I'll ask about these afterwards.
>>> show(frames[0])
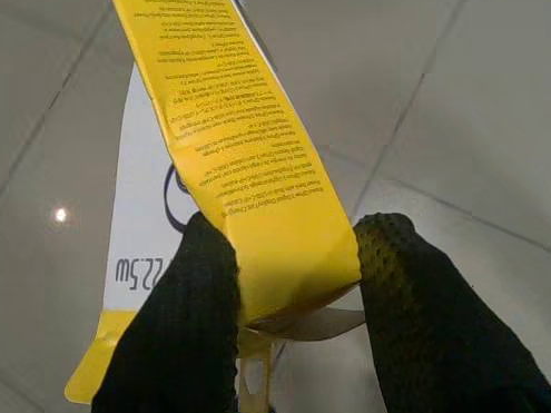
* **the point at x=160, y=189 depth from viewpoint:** 0.143 metres
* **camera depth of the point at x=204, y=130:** 0.109 metres
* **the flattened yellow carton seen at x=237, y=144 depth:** 0.108 metres
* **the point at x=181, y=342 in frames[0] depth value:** 0.064 metres
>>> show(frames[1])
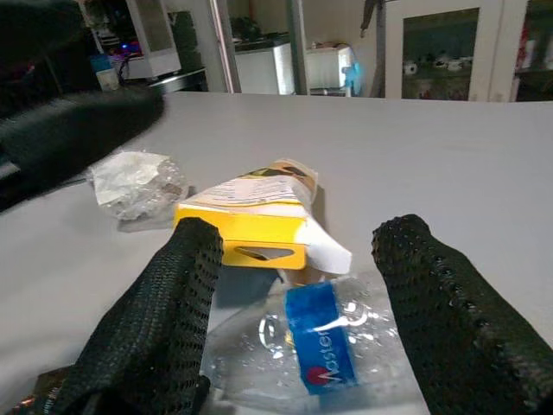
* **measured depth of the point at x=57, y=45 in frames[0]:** 0.835 metres
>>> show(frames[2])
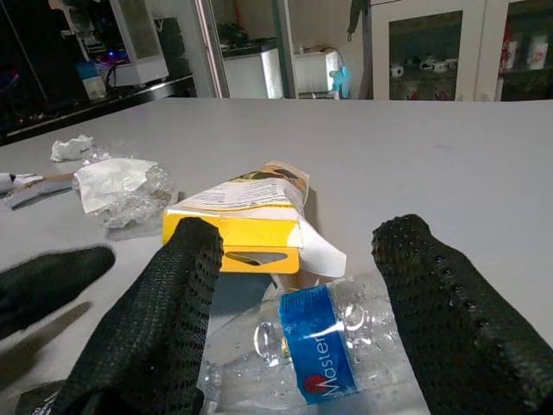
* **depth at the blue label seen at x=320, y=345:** 0.145 metres
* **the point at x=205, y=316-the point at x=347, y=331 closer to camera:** the point at x=205, y=316
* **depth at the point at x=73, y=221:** 0.388 metres
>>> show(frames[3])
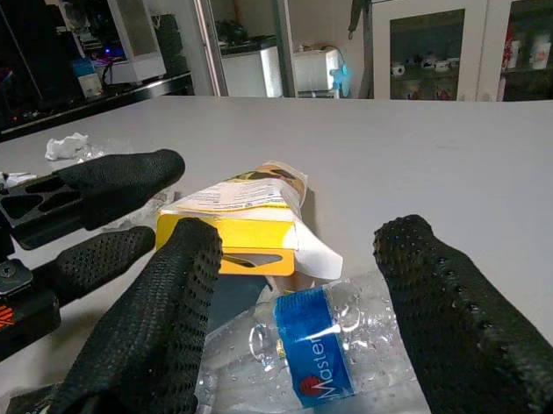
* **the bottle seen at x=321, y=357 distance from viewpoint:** 0.147 metres
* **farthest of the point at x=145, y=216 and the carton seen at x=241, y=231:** the point at x=145, y=216
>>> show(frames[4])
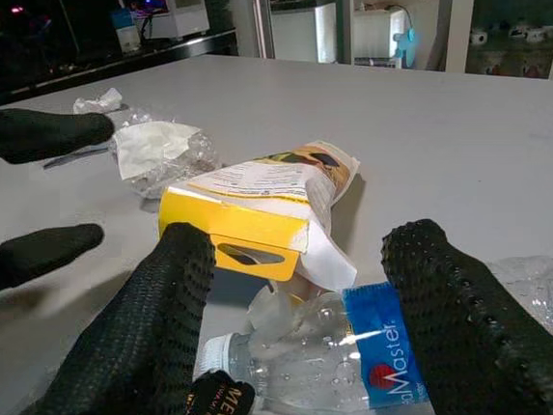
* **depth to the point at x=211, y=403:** 0.152 metres
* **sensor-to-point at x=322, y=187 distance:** 0.246 metres
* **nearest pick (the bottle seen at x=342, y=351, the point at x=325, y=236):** the bottle seen at x=342, y=351
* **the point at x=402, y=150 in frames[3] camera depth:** 0.399 metres
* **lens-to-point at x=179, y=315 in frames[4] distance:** 0.073 metres
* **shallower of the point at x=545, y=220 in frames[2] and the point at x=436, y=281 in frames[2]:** the point at x=436, y=281 in frames[2]
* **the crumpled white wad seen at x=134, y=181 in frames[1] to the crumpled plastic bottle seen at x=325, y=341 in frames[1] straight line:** 0.275 metres
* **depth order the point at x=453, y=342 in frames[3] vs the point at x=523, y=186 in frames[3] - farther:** the point at x=523, y=186 in frames[3]
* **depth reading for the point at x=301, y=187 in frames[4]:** 0.225 metres
